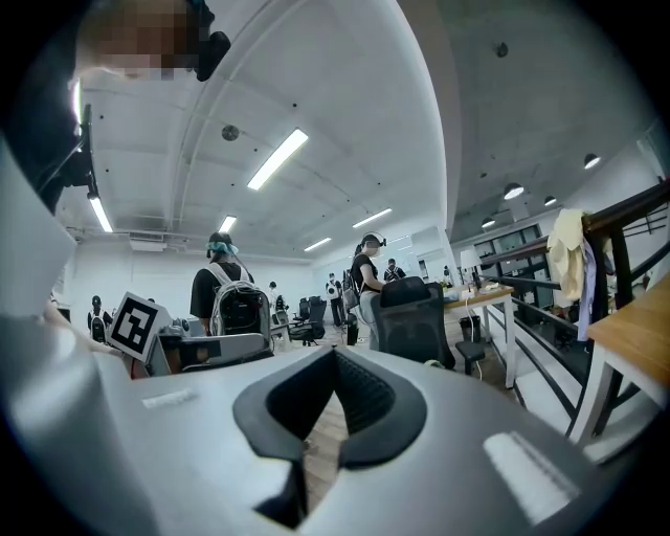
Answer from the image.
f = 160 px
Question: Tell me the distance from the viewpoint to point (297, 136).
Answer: 1.49m.

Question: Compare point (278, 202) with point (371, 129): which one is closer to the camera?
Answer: Point (371, 129).

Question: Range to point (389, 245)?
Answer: 5.01m.

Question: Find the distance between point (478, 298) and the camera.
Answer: 0.80m.

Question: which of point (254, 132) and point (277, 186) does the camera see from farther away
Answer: Point (277, 186).

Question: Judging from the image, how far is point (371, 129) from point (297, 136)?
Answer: 1.73m.

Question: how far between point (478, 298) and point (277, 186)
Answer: 4.06m.

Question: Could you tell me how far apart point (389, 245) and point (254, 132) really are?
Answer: 4.61m.

